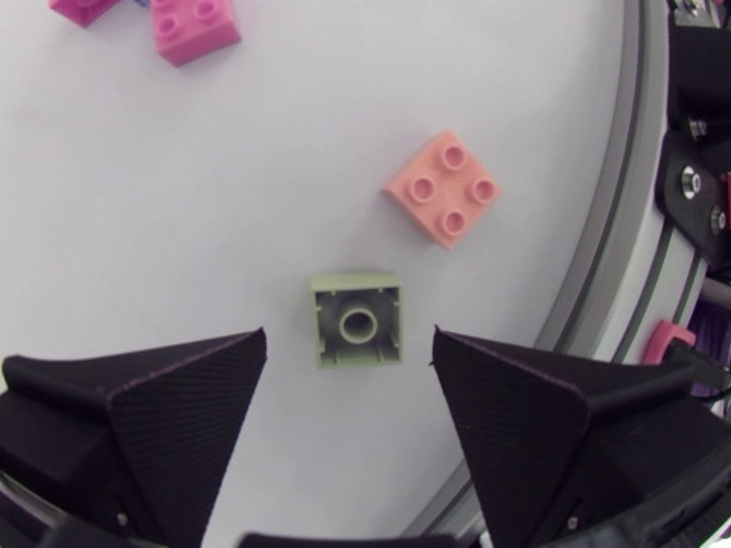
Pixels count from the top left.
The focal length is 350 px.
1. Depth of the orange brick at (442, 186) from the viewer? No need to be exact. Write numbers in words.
eleven centimetres
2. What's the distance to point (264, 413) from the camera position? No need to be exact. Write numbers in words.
fifteen centimetres
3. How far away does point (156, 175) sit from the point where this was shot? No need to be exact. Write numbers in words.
twelve centimetres
